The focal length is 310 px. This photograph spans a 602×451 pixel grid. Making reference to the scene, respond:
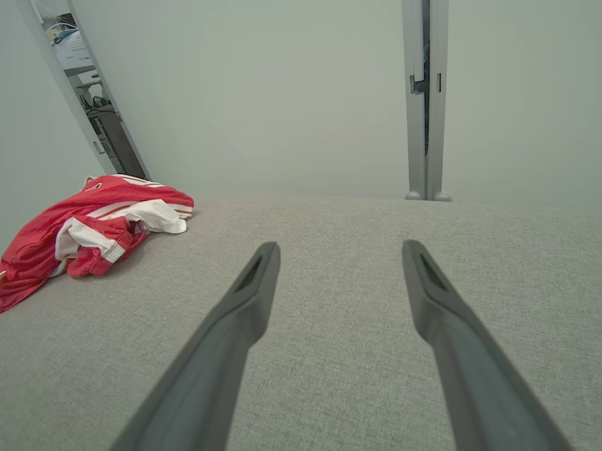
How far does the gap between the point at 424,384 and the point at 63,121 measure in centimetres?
98.7

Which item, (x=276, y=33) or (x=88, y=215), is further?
(x=276, y=33)

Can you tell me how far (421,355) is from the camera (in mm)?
227

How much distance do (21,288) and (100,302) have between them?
0.153 meters

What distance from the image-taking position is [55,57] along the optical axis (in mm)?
786

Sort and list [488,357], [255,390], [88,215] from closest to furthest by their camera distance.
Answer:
1. [488,357]
2. [255,390]
3. [88,215]

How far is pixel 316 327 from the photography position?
27.3cm

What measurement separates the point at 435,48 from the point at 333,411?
24.93 inches

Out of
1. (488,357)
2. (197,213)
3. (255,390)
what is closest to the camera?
(488,357)

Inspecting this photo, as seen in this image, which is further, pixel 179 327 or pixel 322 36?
pixel 322 36

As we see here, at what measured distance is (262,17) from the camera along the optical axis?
694 mm

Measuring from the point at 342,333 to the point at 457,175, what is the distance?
55.2 cm

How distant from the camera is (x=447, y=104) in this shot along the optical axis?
0.602 meters

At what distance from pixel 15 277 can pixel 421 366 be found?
0.521 m

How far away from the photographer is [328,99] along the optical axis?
720 millimetres

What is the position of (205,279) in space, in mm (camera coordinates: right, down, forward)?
(-109, 63, 371)

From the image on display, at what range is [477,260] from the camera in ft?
0.974

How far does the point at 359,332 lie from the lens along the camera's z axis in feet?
0.846

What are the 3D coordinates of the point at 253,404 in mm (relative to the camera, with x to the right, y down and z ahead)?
(-34, 133, 231)

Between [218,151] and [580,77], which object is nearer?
[580,77]

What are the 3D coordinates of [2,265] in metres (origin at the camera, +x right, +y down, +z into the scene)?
(-0.411, 0.055, 0.446)

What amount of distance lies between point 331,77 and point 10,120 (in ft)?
2.408

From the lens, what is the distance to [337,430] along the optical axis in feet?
0.663
